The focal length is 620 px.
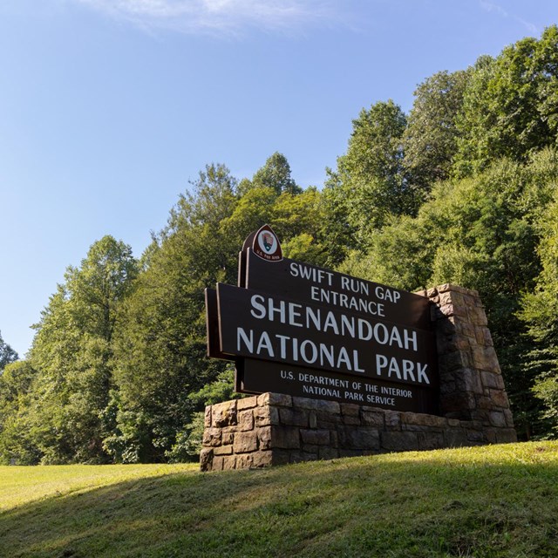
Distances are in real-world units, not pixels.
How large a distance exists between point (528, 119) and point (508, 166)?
5268mm

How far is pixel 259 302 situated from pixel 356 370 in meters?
2.09

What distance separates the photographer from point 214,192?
36.4 metres

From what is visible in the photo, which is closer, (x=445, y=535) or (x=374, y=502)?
(x=445, y=535)

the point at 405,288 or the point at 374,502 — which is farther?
the point at 405,288

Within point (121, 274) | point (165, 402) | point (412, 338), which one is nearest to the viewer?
point (412, 338)

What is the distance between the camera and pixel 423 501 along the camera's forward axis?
16.9ft

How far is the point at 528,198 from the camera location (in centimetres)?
2314

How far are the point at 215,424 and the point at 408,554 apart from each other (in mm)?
5326

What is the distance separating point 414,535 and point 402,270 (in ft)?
66.3

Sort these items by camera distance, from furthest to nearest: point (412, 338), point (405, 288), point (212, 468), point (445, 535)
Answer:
point (405, 288) > point (412, 338) > point (212, 468) > point (445, 535)

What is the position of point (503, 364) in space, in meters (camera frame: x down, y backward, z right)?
(2.78, -20.16, 7.28)

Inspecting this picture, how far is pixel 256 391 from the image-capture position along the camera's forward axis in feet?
29.3

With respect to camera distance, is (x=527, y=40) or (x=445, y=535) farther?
(x=527, y=40)

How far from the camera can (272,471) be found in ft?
25.3

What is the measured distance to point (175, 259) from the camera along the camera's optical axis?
31.6 metres

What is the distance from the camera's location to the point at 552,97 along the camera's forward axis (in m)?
27.6

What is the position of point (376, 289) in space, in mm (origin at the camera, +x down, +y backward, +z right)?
(182, -11258, 1760)

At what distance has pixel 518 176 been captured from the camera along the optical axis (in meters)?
24.9

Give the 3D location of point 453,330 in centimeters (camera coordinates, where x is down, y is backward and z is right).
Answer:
(95, -1154, 324)

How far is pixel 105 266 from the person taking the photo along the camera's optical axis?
40969 millimetres

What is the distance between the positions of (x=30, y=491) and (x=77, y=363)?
24.8m

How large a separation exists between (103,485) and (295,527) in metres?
5.59
